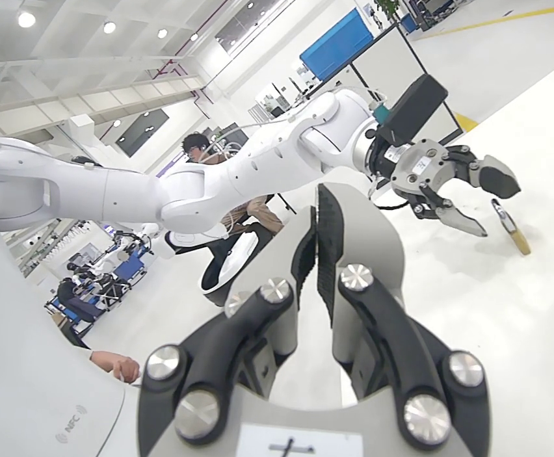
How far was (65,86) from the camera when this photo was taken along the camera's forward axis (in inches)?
196.54

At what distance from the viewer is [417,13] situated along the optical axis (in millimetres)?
5073

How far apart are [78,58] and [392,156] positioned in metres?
5.664

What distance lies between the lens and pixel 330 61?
1888mm

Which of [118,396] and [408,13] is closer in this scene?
[118,396]

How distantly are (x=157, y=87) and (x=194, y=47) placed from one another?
110.6cm

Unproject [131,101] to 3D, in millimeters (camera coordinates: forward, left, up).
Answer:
(5864, 2767, 2426)

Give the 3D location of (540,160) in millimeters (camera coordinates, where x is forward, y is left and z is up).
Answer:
(374, -355, 91)

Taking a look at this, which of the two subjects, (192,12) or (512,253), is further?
(192,12)

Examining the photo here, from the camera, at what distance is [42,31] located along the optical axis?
377.6 cm

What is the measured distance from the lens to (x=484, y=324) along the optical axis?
0.291m

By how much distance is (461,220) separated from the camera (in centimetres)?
33.3

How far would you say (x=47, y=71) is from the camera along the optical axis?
441.0 centimetres

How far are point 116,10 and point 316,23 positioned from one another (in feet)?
11.738

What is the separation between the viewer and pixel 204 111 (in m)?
6.177

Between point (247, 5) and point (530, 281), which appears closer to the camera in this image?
point (530, 281)

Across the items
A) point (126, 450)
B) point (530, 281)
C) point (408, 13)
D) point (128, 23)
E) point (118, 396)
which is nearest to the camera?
point (530, 281)

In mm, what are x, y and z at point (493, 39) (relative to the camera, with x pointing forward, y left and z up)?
(3080, -2465, 2135)

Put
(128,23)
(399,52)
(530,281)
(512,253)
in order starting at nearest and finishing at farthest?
1. (530,281)
2. (512,253)
3. (399,52)
4. (128,23)

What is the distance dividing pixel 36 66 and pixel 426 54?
583.2 centimetres

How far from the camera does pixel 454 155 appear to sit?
1.085 feet

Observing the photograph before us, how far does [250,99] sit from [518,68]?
4776 millimetres

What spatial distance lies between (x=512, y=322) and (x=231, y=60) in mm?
6728
